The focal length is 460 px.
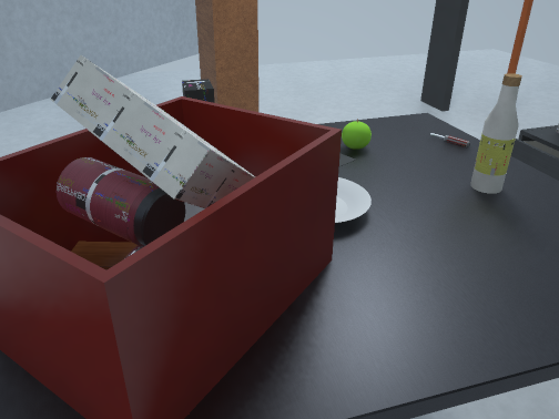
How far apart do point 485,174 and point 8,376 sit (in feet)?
2.859

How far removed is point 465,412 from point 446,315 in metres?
0.960

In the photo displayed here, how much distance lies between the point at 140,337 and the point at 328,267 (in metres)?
0.386

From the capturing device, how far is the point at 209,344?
1.624 ft

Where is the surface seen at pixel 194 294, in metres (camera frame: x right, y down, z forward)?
(-0.082, 0.082, 0.446)

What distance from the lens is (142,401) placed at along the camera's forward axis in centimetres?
42.4

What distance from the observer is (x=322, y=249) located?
2.285 ft

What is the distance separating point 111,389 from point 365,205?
565mm

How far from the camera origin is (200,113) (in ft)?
2.471

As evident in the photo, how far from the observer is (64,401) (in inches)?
20.02

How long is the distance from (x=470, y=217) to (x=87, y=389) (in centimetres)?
69.8

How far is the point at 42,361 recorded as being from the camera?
0.496 metres

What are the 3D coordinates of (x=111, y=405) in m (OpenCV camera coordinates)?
(-0.157, 0.183, 0.434)

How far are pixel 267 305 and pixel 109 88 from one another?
12.61 inches

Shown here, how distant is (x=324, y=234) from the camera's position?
0.687 meters

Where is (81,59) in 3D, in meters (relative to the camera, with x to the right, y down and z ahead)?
(-0.219, -0.166, 0.499)

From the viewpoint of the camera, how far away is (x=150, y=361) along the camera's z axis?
16.42 inches

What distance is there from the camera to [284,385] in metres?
0.534
